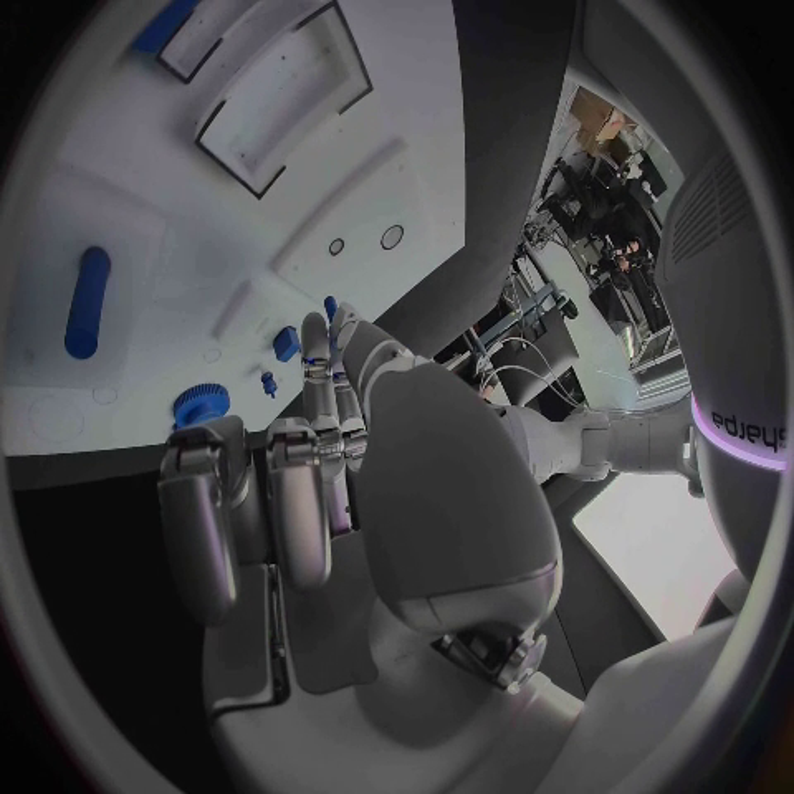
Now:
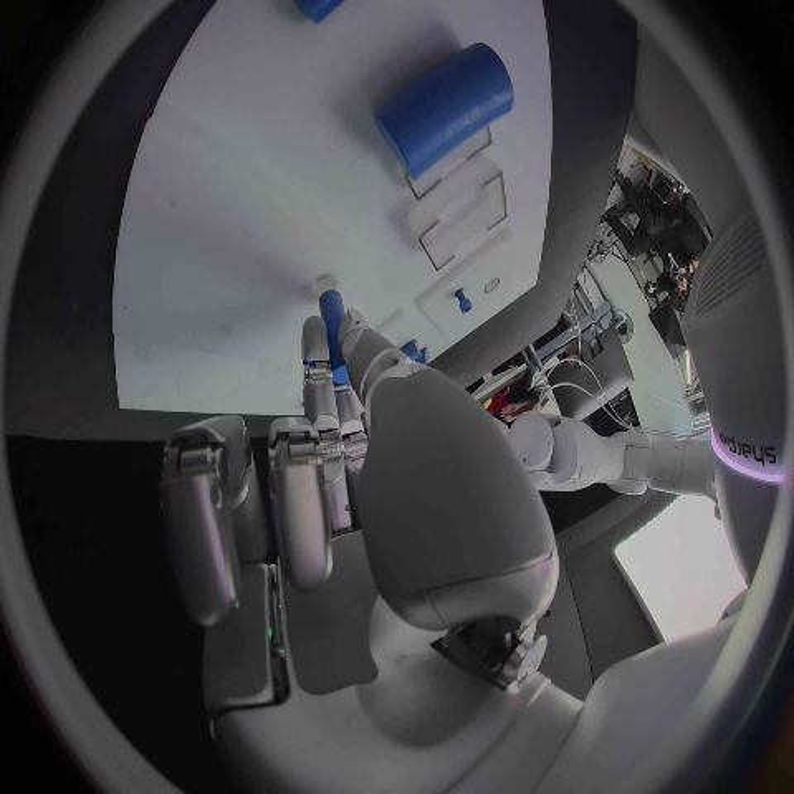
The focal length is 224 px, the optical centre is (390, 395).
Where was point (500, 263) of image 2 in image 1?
[398, 202]
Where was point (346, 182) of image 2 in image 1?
out of view
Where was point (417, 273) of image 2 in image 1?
[253, 220]
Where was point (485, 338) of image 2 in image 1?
[407, 319]
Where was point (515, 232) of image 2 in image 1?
[413, 150]
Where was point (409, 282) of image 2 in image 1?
[244, 235]
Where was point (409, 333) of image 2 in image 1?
[278, 315]
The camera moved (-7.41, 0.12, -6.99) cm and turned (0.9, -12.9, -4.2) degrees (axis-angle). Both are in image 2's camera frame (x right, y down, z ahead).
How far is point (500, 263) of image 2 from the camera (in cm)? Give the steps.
Same point in image 1: (398, 202)
Lens distortion: too large to triangulate
Depth ≈ 21.6 cm
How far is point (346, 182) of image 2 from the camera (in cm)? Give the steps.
Same point in image 1: out of view, so can't triangulate
Depth ≈ 10.1 cm
